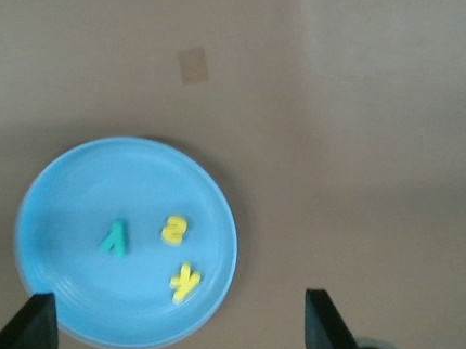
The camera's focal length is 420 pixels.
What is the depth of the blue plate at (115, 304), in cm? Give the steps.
True size ≈ 19.8 cm
Edges: (54, 160), (200, 325)
Apparent size = √((200 - 54)² + (325 - 160)²) = 220 px
Distance from the camera = focal length · true size / apparent size = 420 · 19.8 / 220 = 37.8 cm
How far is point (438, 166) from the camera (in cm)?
37.9
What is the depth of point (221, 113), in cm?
37.8
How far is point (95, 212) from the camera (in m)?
0.390
